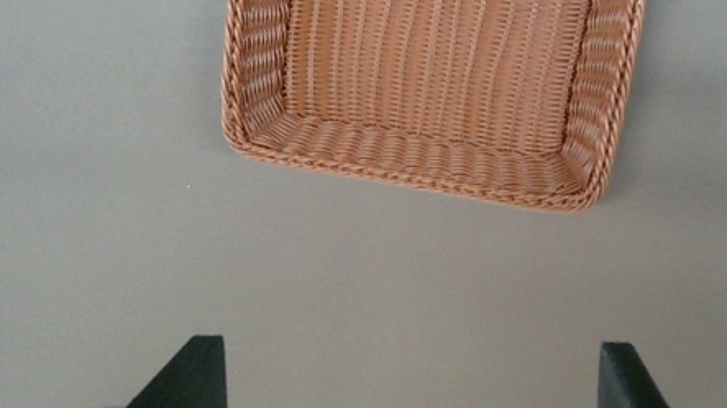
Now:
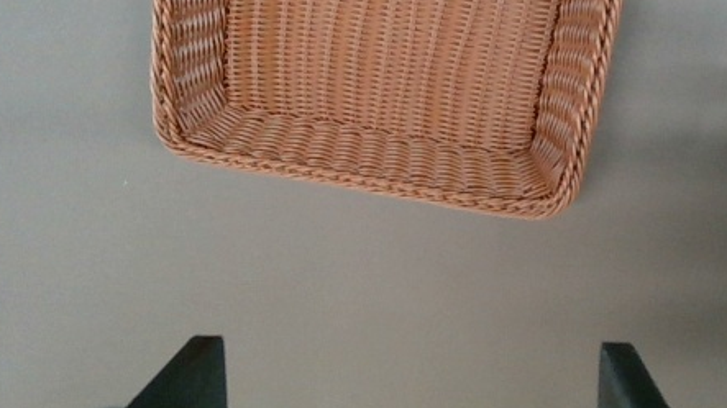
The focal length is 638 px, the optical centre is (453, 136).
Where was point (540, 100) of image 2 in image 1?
[570, 106]
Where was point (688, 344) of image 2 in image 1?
[712, 340]
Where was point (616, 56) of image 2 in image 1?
[639, 65]
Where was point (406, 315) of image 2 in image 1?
[445, 310]
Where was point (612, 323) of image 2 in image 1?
[641, 320]
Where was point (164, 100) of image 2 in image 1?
[233, 105]
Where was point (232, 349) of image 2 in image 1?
[282, 344]
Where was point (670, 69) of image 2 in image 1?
[688, 77]
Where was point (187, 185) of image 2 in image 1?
[246, 187]
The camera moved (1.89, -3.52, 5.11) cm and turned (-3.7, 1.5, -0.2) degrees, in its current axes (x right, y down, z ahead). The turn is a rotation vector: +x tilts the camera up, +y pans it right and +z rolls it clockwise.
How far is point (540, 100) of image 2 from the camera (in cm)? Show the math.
Same point in image 1: (570, 106)
Lens distortion: small
Without the rotation = (570, 106) rotated by (3.7, -1.5, 0.2) degrees = (554, 65)
Shift in y = 65 − 100 = -35 px
Pixels from centre = 65 − 136 = -71 px
Depth = (focal length × move down − pixels from centre × move ahead) / shift = (638 × (-3.52) − (-71) × 5.11) / (-35) = (-2245.76 − (-362.81)) / (-35) = -1882.95 / (-35) = 53.8 cm
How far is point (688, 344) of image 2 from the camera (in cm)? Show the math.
Same point in image 1: (712, 340)
Lens distortion: small
Without the rotation = (712, 340) rotated by (3.7, -1.5, 0.2) degrees = (688, 294)
Shift in y = 294 − 344 = -50 px
Pixels from centre = 294 − 136 = 158 px
Depth = (focal length × move down − pixels from centre × move ahead) / shift = (638 × (-3.52) − 158 × 5.11) / (-50) = (-2245.76 − 807.38) / (-50) = -3053.14 / (-50) = 61.1 cm
